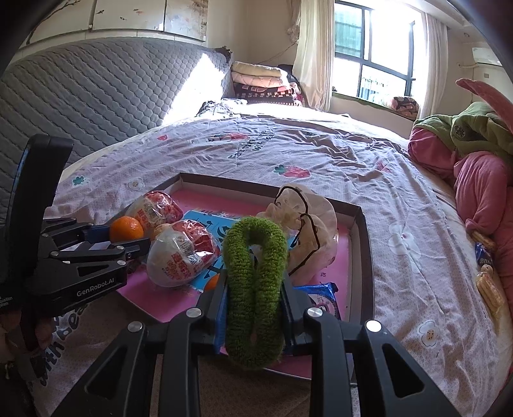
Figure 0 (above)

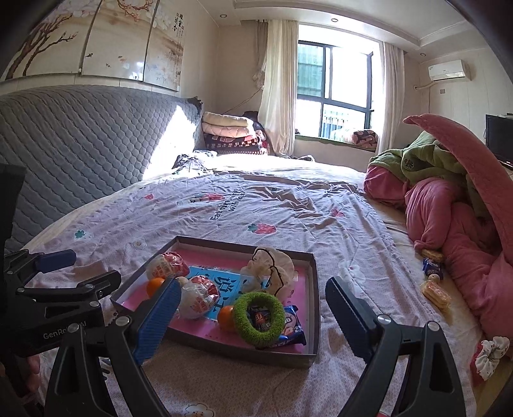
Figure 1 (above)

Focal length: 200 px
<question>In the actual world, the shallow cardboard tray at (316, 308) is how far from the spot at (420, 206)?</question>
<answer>My estimate is 0.535 m.</answer>
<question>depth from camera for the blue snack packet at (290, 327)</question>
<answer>Depth: 0.221 m.</answer>
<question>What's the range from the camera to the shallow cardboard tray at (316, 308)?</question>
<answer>Around 0.256 m.</answer>
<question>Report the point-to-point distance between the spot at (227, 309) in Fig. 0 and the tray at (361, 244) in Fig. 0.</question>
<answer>I get 0.178 m.</answer>
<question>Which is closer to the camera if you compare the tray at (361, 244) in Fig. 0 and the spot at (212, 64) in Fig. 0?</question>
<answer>The tray at (361, 244) in Fig. 0 is nearer the lens.</answer>
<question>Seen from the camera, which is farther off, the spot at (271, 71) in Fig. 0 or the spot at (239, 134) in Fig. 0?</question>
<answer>The spot at (271, 71) in Fig. 0 is deeper.</answer>
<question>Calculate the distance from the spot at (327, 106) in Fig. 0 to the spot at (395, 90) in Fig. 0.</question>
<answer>~1.592 m</answer>
